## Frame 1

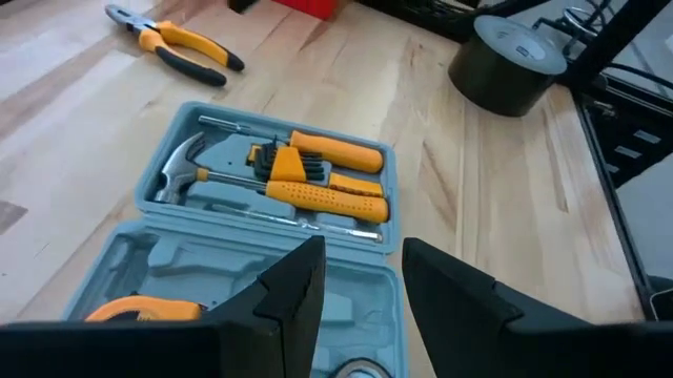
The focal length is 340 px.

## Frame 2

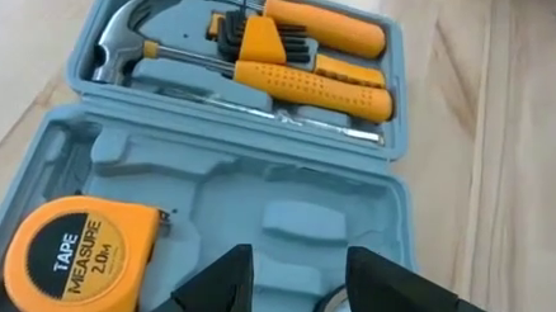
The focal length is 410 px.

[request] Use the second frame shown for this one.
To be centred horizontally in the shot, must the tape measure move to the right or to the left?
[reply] Right
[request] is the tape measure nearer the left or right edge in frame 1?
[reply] Left
